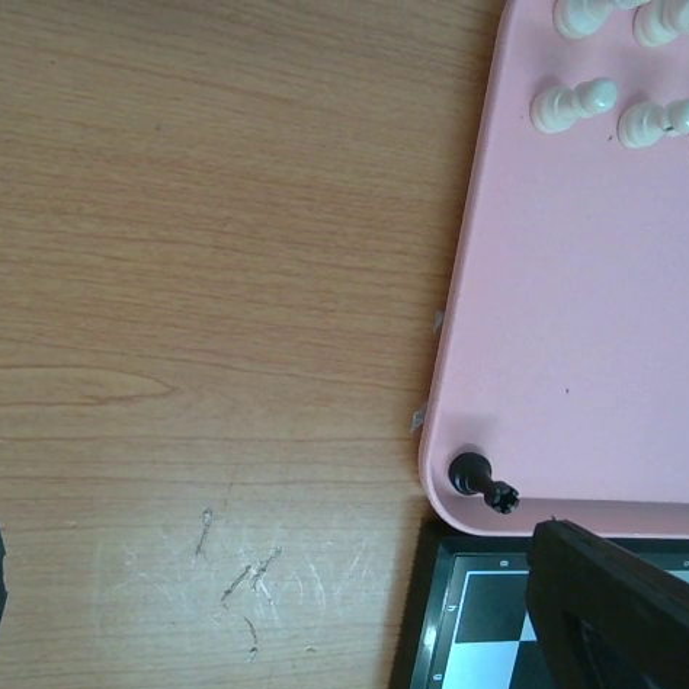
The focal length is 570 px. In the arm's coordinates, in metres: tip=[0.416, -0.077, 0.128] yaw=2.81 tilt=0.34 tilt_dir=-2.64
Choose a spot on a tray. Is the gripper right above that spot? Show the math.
Tray: pixel (587, 289)
Going straight down, the gripper lands at: (192, 391)
Error right in the picture ≈ 0.160 m
Error up in the picture ≈ 0.034 m
Picture right, in the arm's axes = (cos(yaw), sin(yaw)) = (cos(2.81), sin(2.81)) = (-0.946, 0.326)
Picture up, in the arm's axes = (-sin(yaw), cos(yaw)) = (-0.326, -0.946)
Move = error right × picture right + error up × picture up = 0.160 × (-0.946, 0.326) + 0.034 × (-0.326, -0.946) = (-0.162, 0.020) m
New position = tip + move = (0.416, -0.077) + (-0.162, 0.020) = (0.254, -0.057) m
Length of the move = √((-0.162)² + 0.020²) = 0.163 m
Lined up (within 0.02 m)? 0.163 ≥ 0.02, so no
